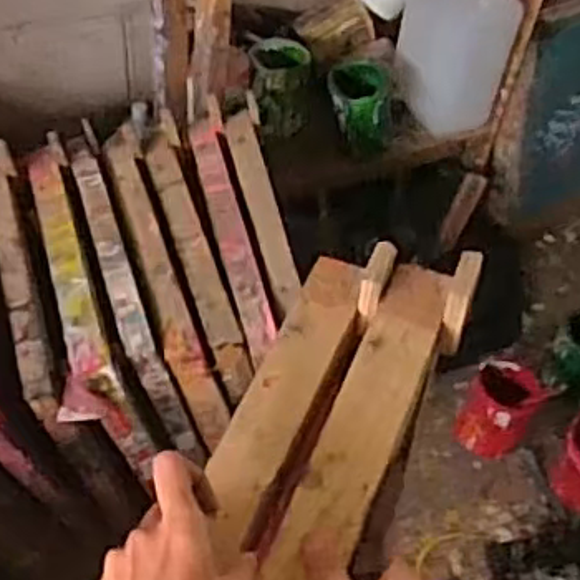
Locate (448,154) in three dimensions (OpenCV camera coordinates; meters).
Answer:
(0.264, -0.227, 1.561)

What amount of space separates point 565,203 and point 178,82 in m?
0.808

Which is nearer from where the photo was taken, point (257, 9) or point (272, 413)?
point (272, 413)

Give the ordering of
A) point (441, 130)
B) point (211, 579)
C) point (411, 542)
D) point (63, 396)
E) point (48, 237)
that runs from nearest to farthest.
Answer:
point (211, 579)
point (63, 396)
point (48, 237)
point (411, 542)
point (441, 130)

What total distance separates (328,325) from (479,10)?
3.069 feet

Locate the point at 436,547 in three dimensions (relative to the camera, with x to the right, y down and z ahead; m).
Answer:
(0.209, 0.368, 1.371)

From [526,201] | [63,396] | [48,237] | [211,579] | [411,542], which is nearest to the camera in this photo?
[211,579]

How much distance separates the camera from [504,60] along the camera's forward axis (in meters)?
1.450

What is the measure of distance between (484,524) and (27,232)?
787mm

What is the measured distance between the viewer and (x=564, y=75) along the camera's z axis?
1629 mm

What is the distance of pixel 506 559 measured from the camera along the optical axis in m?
1.370

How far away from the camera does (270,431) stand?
554mm

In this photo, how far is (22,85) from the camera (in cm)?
148.9

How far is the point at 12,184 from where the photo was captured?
45.88 inches

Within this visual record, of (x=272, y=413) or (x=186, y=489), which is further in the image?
(x=272, y=413)

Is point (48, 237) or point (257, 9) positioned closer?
point (48, 237)

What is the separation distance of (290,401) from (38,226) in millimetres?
686

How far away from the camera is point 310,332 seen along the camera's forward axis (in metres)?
0.601

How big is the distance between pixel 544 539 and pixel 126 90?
3.147 ft

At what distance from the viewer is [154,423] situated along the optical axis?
3.626 ft

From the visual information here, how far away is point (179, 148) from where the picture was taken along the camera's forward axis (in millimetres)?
1208

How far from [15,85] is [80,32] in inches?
5.48

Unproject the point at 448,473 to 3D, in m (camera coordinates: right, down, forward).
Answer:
(0.244, 0.283, 1.480)
